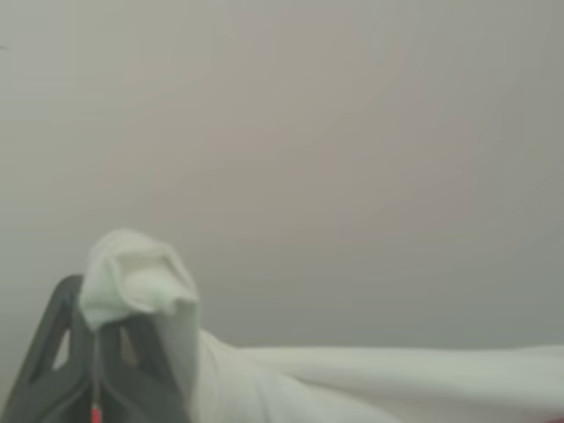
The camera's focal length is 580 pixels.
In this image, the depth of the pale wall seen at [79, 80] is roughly 15.5 in.
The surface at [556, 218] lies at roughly 20.9 in from the camera.
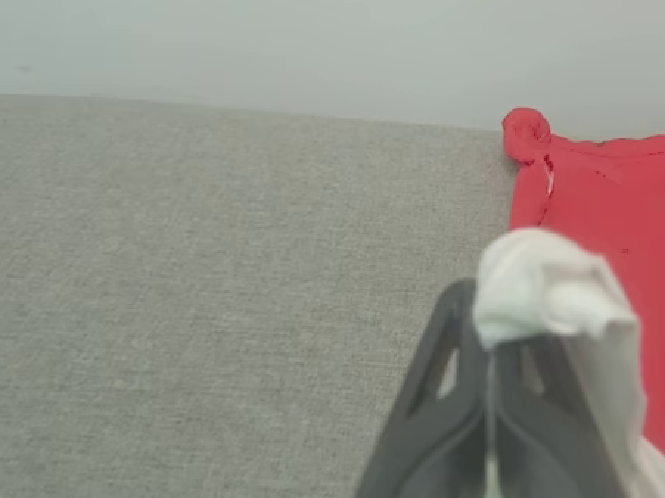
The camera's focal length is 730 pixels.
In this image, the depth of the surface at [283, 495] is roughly 8.8 in.
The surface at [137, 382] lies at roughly 10.4 in from the camera.
